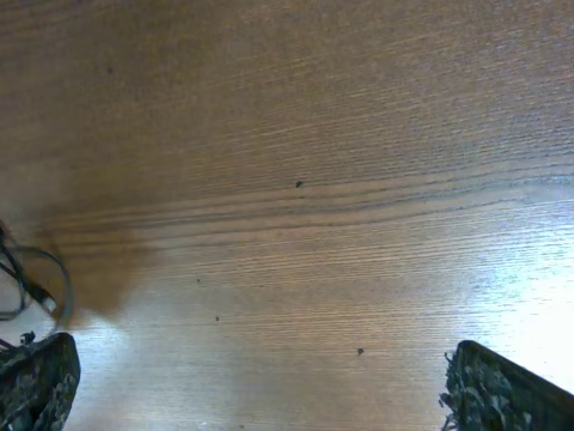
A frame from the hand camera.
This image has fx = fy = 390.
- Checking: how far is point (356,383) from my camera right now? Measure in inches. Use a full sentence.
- The z-distance from the camera to point (356,383) is 11.9 in.
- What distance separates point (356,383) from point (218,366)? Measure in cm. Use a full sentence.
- From point (356,383) to point (218,366) it is 11.4 cm.
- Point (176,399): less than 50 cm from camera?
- Yes.
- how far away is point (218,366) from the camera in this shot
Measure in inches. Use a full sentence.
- The camera sees point (218,366) at a depth of 12.8 in.
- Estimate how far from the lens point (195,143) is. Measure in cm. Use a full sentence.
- The estimated depth of point (195,143) from the camera is 26.1 cm.
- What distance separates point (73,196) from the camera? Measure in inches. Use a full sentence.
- The z-distance from the camera to point (73,196) is 11.6 in.
